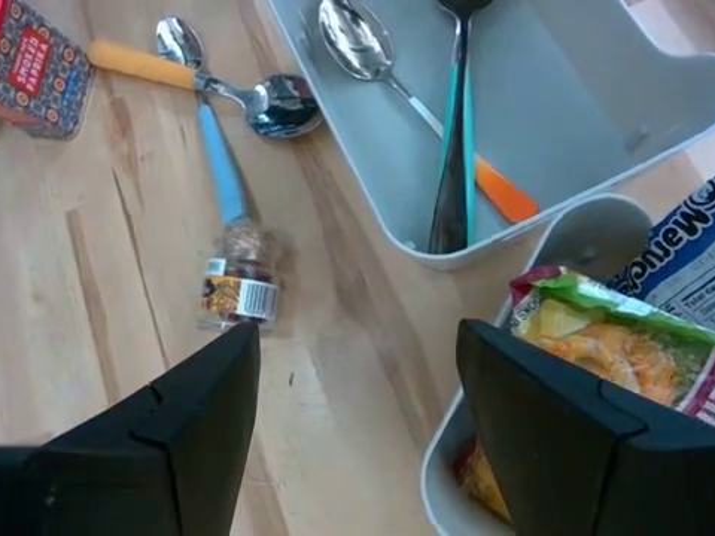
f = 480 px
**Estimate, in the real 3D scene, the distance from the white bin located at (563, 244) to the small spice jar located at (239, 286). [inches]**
Approx. 5.9 inches

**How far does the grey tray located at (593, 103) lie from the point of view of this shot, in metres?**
Approx. 0.262 metres

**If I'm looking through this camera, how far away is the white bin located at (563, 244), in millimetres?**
Approx. 192 millimetres

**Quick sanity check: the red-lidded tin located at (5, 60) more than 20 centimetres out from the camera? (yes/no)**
Yes

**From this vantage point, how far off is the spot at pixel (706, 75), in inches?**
Approx. 7.4 inches

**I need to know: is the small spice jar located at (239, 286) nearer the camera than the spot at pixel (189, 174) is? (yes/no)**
Yes

